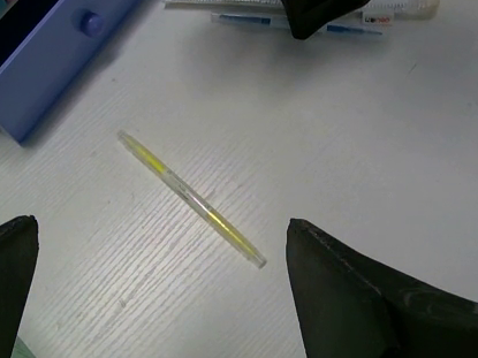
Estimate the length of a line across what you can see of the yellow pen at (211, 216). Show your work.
True size ≈ 15.7 cm
Endpoints: (119, 131), (264, 264)
Size in pixels = √((264 - 119)² + (264 - 131)²) = 197 px
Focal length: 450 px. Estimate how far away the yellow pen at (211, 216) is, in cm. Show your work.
Distance = focal length × true size / size in pixels = 450 × 15.7 / 197 = 35.9 cm
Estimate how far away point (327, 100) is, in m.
0.37
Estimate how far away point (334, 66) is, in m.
0.38
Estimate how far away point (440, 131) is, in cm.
35.0
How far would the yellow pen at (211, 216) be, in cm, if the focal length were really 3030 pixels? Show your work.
Distance = focal length × true size / size in pixels = 3030 × 15.7 / 197 = 241.5 cm
